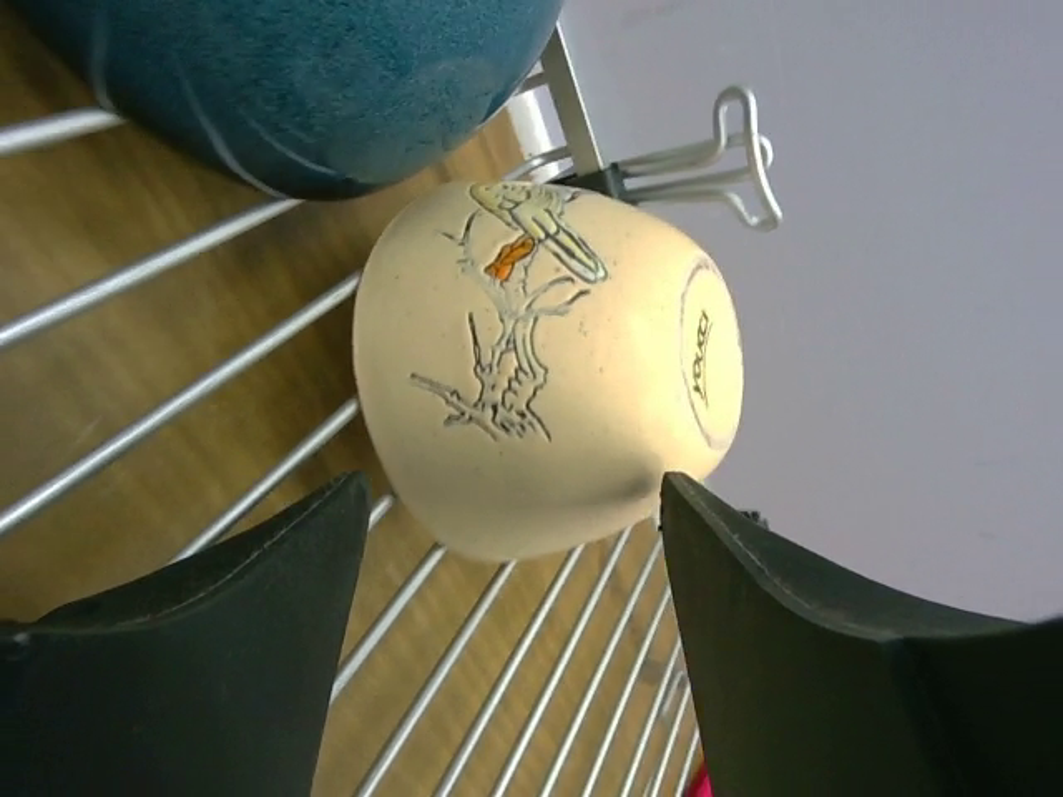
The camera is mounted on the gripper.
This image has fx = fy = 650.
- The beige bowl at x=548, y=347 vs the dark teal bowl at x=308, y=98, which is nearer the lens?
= dark teal bowl
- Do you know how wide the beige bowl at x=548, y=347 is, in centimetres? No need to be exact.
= 9
